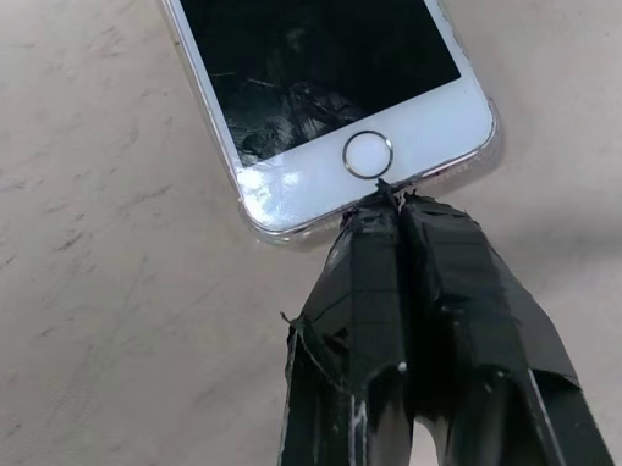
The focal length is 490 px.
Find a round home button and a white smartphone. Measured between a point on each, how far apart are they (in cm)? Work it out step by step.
Round home button: at (367, 150), depth ≈ 10.5 cm
White smartphone: at (331, 76), depth ≈ 10.7 cm
Offset in the image plane ≈ 1.8 cm
Depth offset = 10.7 − 10.5 = 0.2 cm
Distance = √(offset in the image plane² + depth offset²) = √(1.8² + 0.2²) = 1.8 cm
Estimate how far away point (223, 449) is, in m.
0.102
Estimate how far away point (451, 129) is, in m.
0.106
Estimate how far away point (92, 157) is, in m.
0.115
